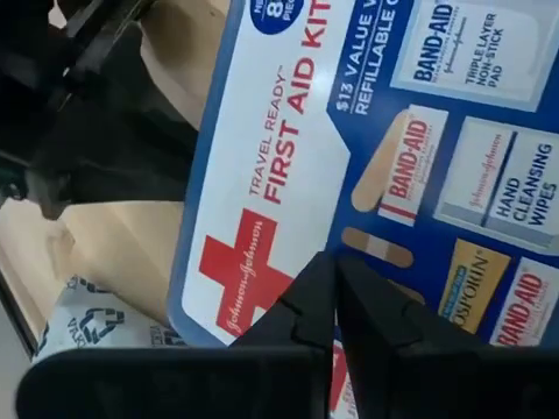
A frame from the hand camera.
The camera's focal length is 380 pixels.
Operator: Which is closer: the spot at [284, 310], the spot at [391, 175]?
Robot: the spot at [284, 310]
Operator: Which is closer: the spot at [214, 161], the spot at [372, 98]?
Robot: the spot at [372, 98]
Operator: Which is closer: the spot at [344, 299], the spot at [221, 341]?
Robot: the spot at [344, 299]
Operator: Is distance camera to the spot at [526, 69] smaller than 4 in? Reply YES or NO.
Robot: YES
